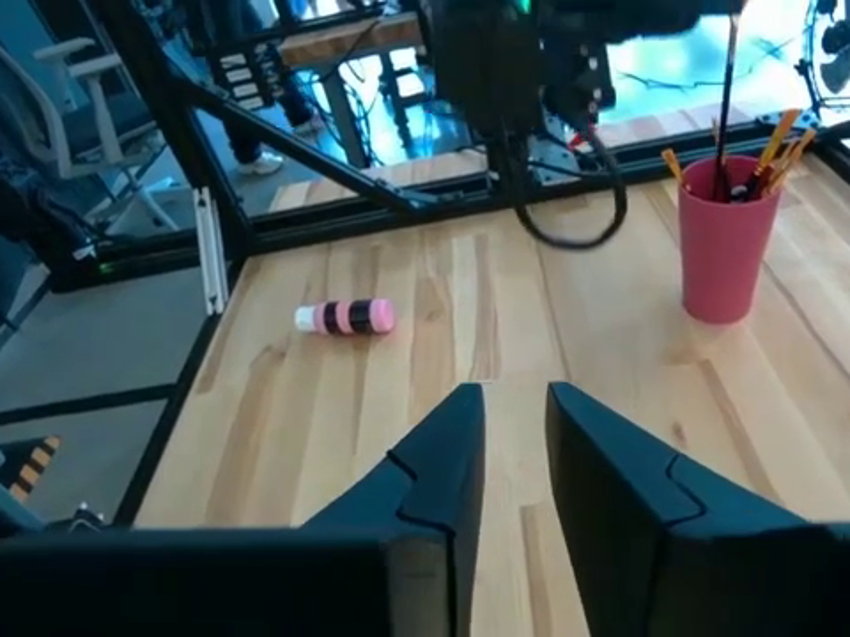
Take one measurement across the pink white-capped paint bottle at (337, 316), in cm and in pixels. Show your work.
Physical size: about 10.8 cm
Edges: (294, 316), (394, 316)
Size in pixels = 394 - 294 = 100 px
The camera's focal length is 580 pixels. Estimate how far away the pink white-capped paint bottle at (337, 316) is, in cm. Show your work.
Distance from the camera = focal length * physical size / size in pixels = 580 * 10.8 / 100 = 62.6 cm
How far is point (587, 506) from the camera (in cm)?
8.5
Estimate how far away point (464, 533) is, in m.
0.068
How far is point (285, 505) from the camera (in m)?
0.459
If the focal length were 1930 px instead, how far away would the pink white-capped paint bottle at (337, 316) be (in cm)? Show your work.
Distance from the camera = focal length * physical size / size in pixels = 1930 * 10.8 / 100 = 208.4 cm
